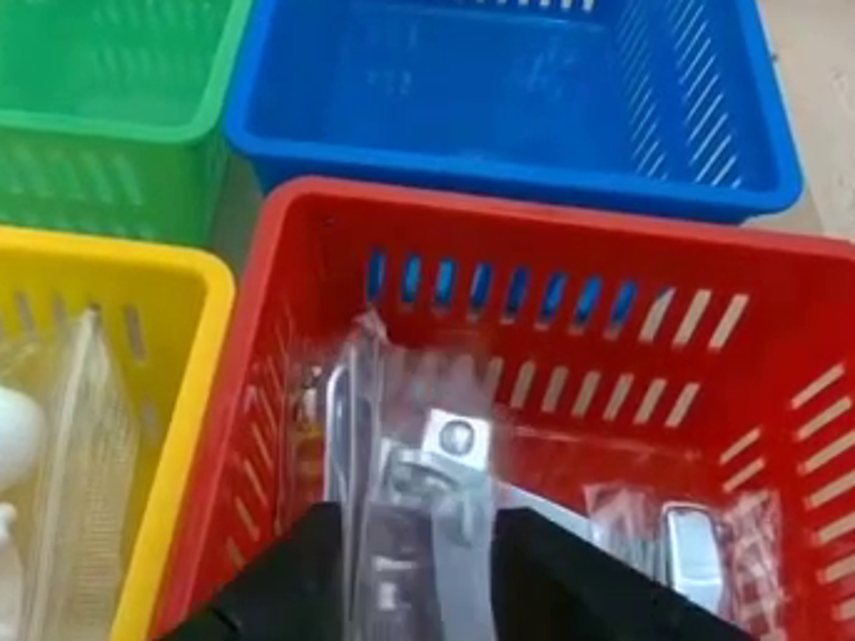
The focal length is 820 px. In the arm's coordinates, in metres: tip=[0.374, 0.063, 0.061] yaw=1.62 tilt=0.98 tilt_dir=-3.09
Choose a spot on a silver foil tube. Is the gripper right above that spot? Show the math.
Silver foil tube: at (412, 532)
Spot straight below the gripper: (397, 631)
Offset right in the image ≈ 0.003 m
Offset up in the image ≈ 0.017 m
Image right, in the arm's axes = (cos(yaw), sin(yaw)) = (cos(1.62), sin(1.62)) = (-0.049, 0.999)
Image up, in the arm's axes = (-sin(yaw), cos(yaw)) = (-0.999, -0.049)
Move = offset right × image right + offset up × image up = 0.003 × (-0.049, 0.999) + 0.017 × (-0.999, -0.049) = (-0.017, 0.002) m
New position = tip + move = (0.374, 0.063) + (-0.017, 0.002) = (0.357, 0.065) m
Distance to move = √((-0.017)² + 0.002²) = 0.017 m
Lined up (within 0.02 m)? 0.017 < 0.02, so yes
